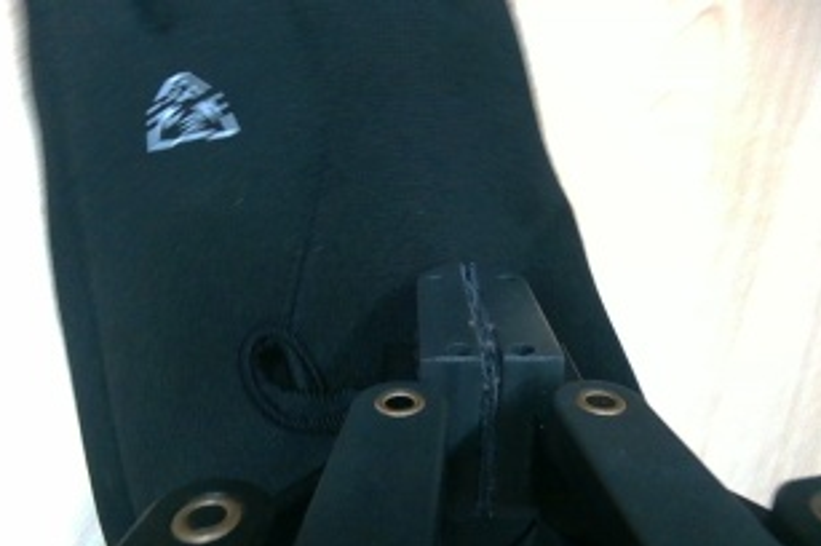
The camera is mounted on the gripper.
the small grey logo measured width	0.020 meters
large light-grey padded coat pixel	Can't see any large light-grey padded coat
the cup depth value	Cup not found
